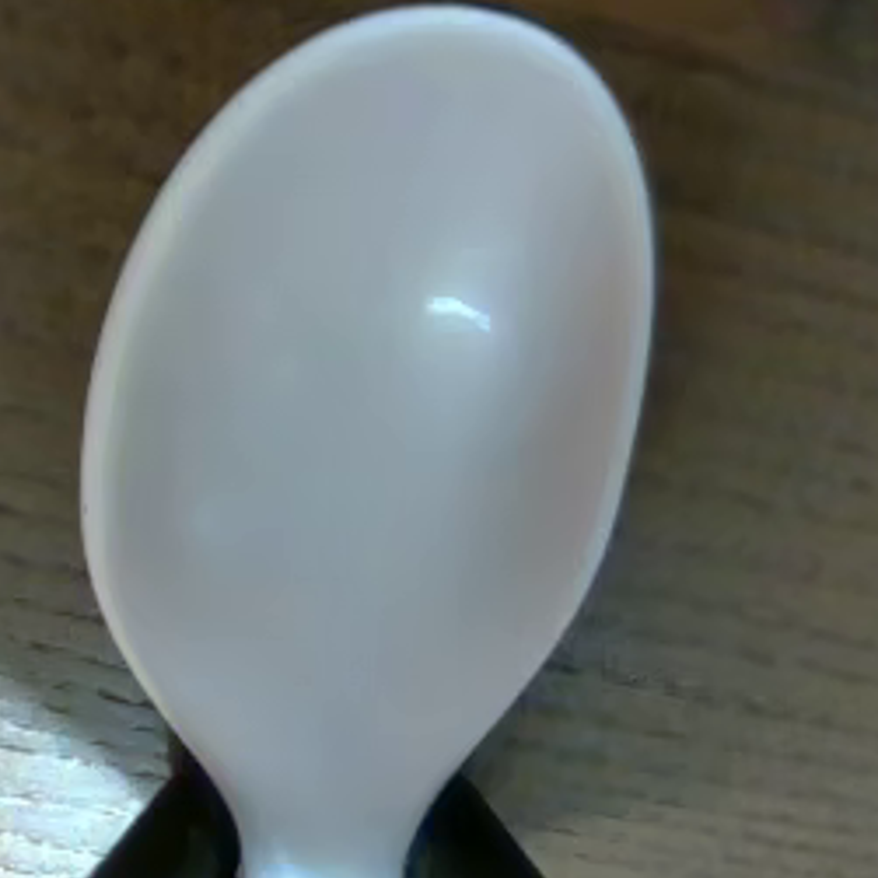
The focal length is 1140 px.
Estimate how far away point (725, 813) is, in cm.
9.5
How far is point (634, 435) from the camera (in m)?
0.075
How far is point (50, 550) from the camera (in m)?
0.081
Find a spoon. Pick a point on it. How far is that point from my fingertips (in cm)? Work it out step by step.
Where the fingertips would meet: pixel (291, 833), depth ≈ 9.5 cm
Spoon: pixel (376, 337), depth ≈ 6.9 cm
Ahead = object depth − fingertip depth = 6.9 − 9.5 = -2.6 cm
Right of the fingertips ≈ 0.5 cm
Down from the fingertips ≈ -3.9 cm
Straight-line distance = √(ahead² + right² + down²) = √((-2.6)² + 0.5² + (-3.9)²) = 4.7 cm
